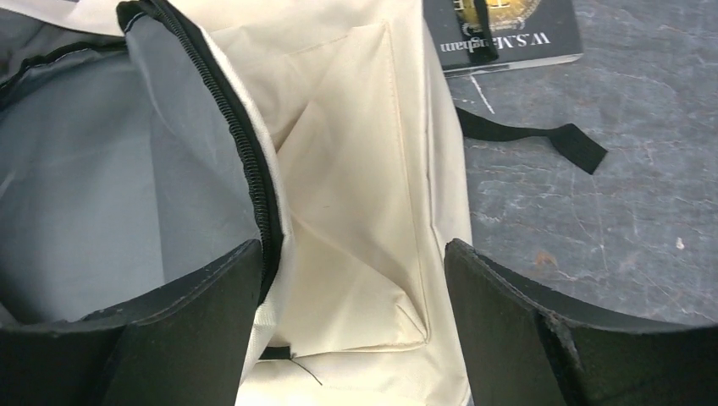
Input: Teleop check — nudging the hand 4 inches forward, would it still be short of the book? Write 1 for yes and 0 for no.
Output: 1
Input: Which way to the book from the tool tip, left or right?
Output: right
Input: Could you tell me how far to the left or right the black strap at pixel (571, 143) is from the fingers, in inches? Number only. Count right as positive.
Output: +7.6
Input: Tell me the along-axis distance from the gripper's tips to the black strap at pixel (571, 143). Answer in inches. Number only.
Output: 6.5
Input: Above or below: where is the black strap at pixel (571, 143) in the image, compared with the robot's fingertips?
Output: above
